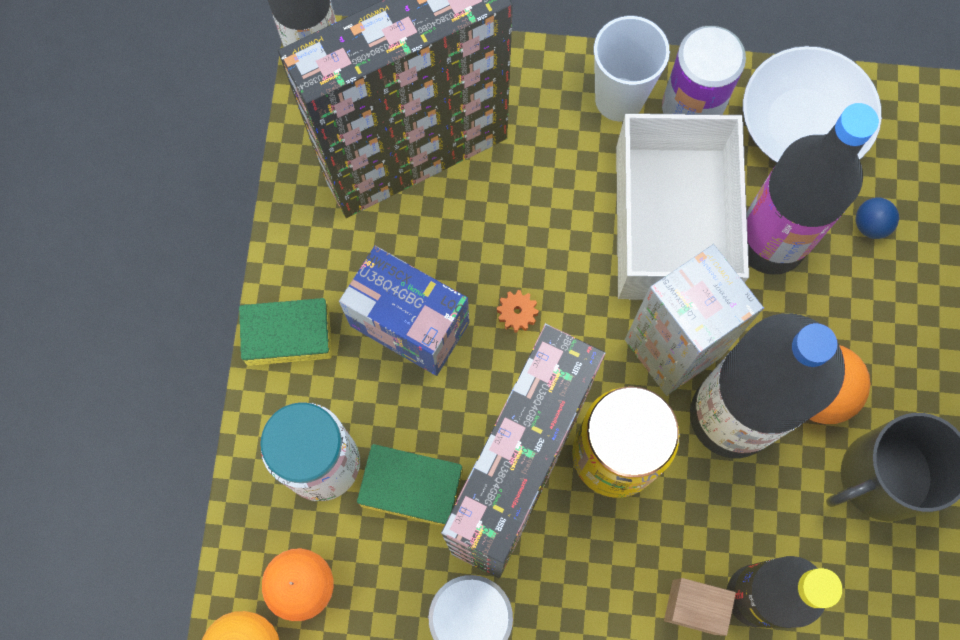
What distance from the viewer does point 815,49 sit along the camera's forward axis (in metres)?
1.246

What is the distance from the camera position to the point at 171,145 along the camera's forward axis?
191.1 cm

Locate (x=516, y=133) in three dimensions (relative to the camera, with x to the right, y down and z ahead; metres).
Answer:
(0.039, -0.200, 1.263)

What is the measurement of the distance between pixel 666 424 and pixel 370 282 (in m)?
0.309

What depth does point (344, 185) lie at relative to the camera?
115.8 cm

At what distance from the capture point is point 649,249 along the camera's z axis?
1.226 metres

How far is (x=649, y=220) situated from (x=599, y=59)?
17.4 cm

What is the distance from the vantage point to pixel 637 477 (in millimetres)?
1033

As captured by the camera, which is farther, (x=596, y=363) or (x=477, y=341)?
(x=477, y=341)

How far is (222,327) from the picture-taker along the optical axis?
6.013 ft

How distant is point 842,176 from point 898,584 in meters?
0.415

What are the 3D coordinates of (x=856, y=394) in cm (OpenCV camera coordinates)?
(35.9, 7.1, 112.2)

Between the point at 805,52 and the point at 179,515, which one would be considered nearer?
the point at 805,52

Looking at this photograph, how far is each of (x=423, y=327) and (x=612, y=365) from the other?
21.2 centimetres

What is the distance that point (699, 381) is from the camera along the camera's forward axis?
1.194 metres

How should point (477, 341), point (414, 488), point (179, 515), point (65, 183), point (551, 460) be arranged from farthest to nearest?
point (65, 183), point (179, 515), point (477, 341), point (414, 488), point (551, 460)

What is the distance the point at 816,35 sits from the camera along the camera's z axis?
1.953 metres
